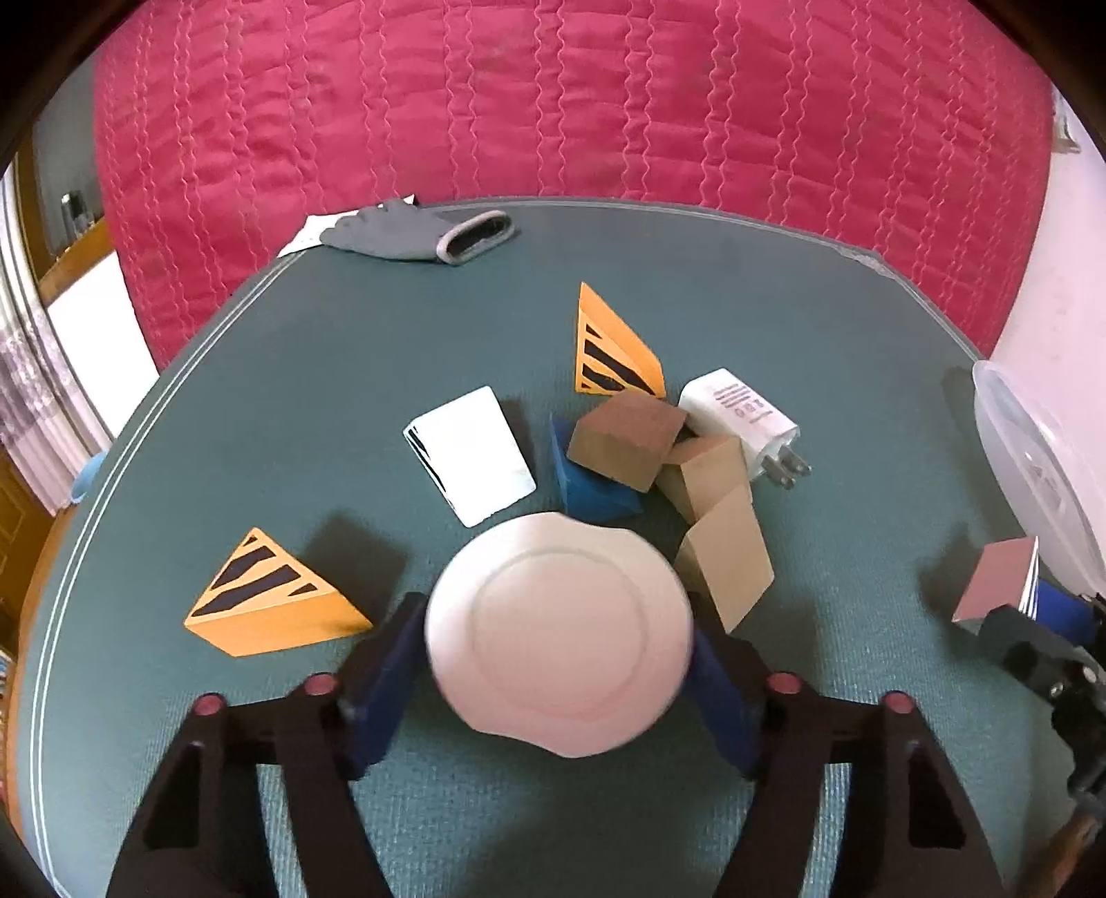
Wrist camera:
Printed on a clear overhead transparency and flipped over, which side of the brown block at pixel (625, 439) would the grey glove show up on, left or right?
right
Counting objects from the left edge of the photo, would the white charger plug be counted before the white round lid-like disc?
no
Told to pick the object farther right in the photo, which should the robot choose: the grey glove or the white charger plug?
the white charger plug
